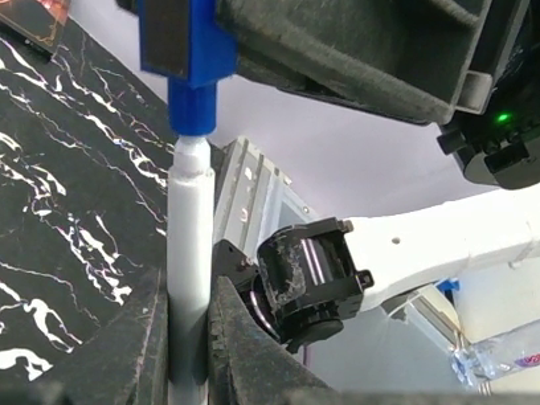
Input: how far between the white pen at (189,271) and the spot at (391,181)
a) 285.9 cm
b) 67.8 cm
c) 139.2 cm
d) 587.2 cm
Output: b
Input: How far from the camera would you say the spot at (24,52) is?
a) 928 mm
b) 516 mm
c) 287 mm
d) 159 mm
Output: b
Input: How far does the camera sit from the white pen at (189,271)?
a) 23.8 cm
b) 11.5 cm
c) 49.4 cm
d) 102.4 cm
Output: b
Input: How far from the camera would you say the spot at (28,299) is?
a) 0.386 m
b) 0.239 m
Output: a
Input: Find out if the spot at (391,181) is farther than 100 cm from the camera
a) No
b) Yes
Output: a
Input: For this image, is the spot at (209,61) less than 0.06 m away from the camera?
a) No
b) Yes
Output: a
